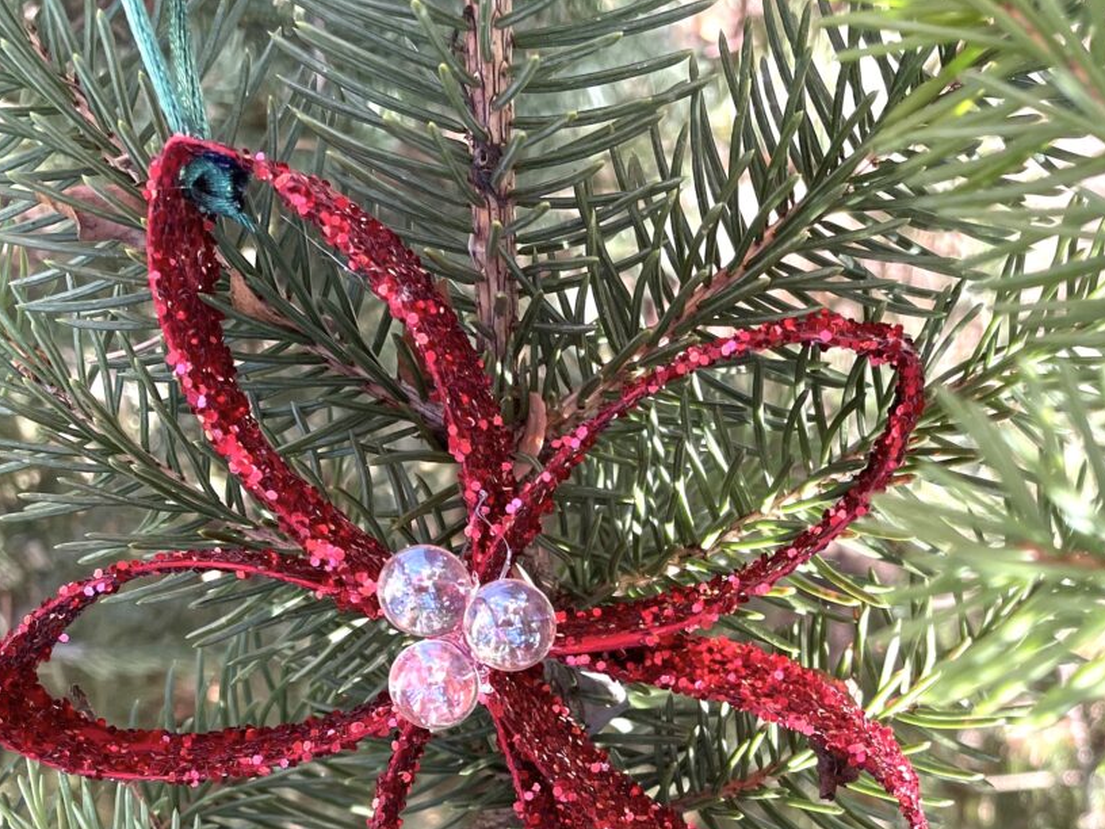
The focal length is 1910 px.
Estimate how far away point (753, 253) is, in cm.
24.4
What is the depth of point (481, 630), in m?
0.23
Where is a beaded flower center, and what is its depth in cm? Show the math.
Location: (457, 633)
Edges: (406, 721), (493, 580)
Span in the image = sqrt((493 - 406)^2 + (721 - 580)^2) = 166 px
Physical span: about 2.0 cm
Depth = focal length * physical span / span in the image = 1910 * 2.0 / 166 = 23.0 cm
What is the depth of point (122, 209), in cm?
23.8
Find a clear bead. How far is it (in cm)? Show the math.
Location: (423, 589)
Edges: (382, 572), (463, 607)
Span in the image = sqrt((463 - 382)^2 + (607 - 572)^2) = 88 px
Physical span: about 1.1 cm
Depth = focal length * physical span / span in the image = 1910 * 1.1 / 88 = 23.9 cm
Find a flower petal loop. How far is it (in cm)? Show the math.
Location: (217, 379)
Edges: (150, 167), (366, 612)
Span in the image = sqrt((366 - 150)^2 + (612 - 167)^2) = 495 px
Physical span: about 6.0 cm
Depth = focal length * physical span / span in the image = 1910 * 6.0 / 495 = 23.2 cm
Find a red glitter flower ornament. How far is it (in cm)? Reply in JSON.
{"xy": [516, 698], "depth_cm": 24.1}
